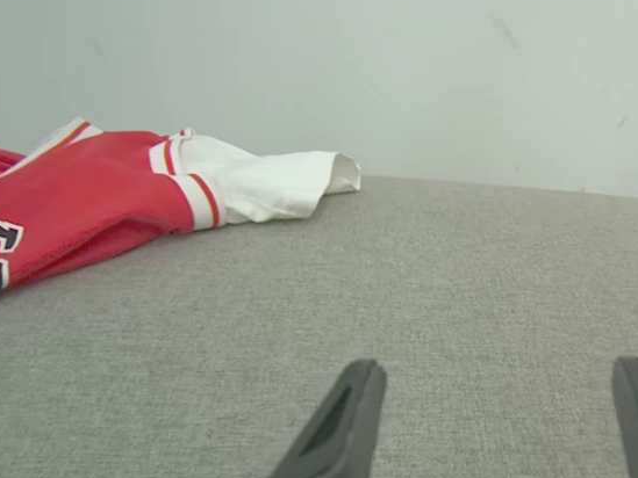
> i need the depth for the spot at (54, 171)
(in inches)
The spot at (54, 171) sits about 13.0 inches away.
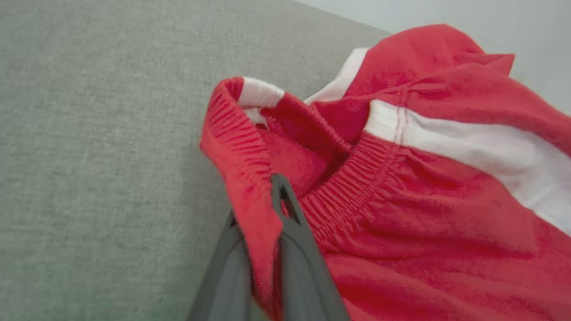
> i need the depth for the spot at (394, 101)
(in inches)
The spot at (394, 101) sits about 5.5 inches away.
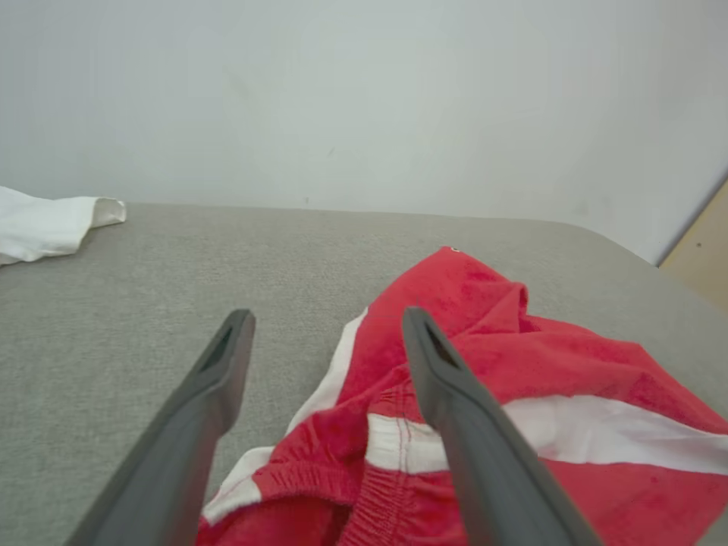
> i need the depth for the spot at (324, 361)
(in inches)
The spot at (324, 361) sits about 8.9 inches away.
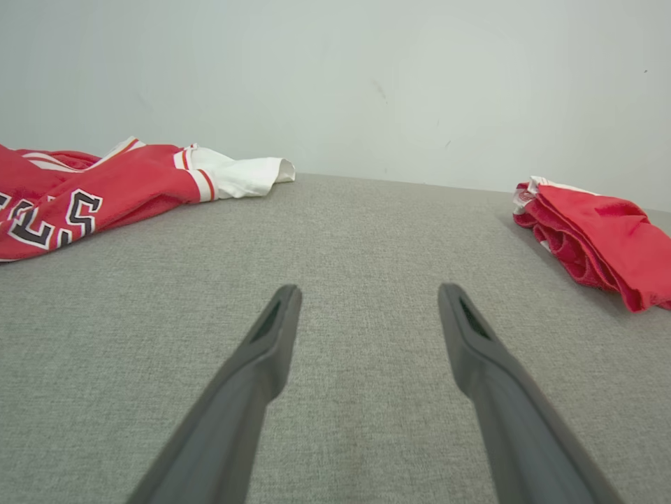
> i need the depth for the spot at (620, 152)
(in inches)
The spot at (620, 152) sits about 28.3 inches away.
